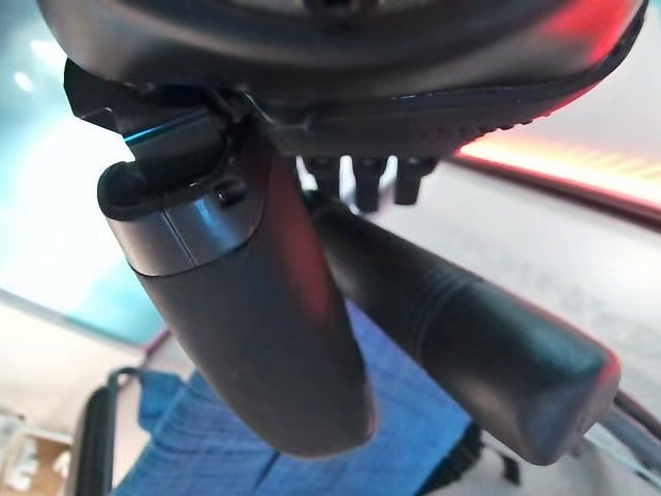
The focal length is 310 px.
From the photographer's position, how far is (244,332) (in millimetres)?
61

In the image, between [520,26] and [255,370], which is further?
[255,370]

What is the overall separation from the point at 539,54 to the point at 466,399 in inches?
2.87

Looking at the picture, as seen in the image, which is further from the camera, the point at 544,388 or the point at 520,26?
the point at 544,388

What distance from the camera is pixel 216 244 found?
5.4 centimetres

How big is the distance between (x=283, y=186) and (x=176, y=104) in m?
0.023

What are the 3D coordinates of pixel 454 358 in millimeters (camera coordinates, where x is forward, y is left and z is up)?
(79, -32, -26)

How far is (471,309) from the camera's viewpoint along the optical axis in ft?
0.271

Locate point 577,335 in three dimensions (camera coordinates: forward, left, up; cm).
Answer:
(7.3, -5.9, -1.9)

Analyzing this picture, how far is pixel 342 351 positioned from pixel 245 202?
0.133 feet

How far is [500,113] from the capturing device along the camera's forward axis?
0.190ft

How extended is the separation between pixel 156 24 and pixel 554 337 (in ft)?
0.314

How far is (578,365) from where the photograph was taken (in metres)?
0.066

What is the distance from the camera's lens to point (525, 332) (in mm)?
74

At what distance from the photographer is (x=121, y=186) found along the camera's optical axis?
0.058 metres

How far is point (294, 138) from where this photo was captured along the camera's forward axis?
2.58 inches

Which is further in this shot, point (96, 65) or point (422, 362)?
point (422, 362)

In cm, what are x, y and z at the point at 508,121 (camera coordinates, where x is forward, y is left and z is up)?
(6.1, -3.5, 2.6)

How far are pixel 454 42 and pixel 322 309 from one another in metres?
0.052

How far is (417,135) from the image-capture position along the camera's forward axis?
64 millimetres
